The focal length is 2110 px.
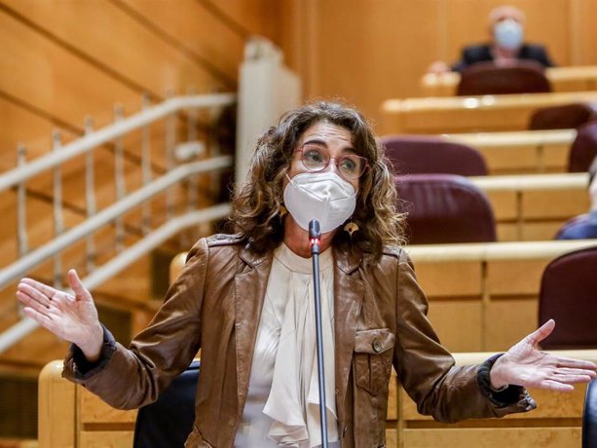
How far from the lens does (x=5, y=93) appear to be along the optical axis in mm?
6248

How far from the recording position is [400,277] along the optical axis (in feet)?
9.36

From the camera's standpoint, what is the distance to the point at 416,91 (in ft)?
37.8

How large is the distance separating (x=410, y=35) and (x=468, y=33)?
0.33 meters

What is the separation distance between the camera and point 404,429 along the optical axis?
10.6 ft

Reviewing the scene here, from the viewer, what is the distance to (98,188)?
731cm

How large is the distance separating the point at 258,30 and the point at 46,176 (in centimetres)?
475

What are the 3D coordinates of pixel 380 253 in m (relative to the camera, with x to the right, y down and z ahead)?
(0.11, 0.04, 2.87)

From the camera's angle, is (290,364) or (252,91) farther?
(252,91)

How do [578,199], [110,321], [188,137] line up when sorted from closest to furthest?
[578,199] → [110,321] → [188,137]

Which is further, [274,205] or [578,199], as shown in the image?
[578,199]

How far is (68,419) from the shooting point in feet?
10.8

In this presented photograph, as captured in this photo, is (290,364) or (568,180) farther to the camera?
(568,180)

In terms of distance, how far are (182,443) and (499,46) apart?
7146 millimetres

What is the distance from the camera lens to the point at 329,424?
2.69 metres

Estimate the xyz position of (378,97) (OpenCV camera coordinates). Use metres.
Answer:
(0.44, -0.69, 11.53)

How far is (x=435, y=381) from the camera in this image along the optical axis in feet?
9.13

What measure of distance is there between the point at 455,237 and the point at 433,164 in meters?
1.14

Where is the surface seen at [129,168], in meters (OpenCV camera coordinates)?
(-0.63, -0.20, 7.82)

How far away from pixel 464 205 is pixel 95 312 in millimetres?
2412

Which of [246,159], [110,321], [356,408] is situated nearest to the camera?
[356,408]

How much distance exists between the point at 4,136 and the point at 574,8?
5.63 meters

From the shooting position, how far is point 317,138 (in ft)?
9.41
